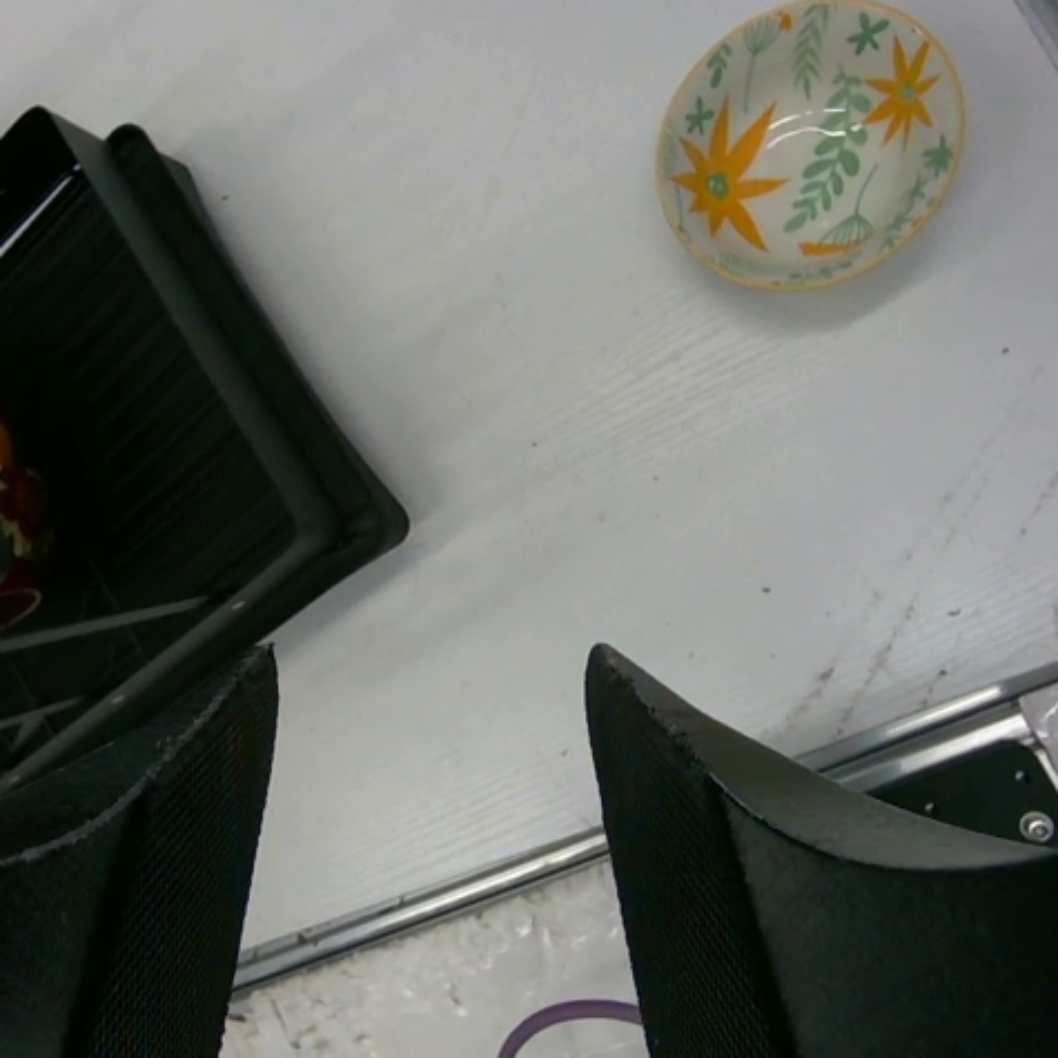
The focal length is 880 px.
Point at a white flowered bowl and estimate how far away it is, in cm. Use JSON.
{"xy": [811, 132], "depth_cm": 40.1}
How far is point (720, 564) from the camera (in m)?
0.435
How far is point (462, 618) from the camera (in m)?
0.487
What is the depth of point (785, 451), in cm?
42.2
